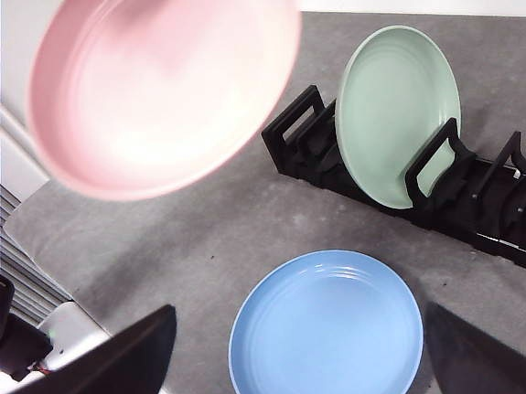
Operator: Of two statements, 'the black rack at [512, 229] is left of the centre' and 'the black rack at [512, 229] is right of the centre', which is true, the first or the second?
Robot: The second.
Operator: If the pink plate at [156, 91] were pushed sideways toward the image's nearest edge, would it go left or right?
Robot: Left.
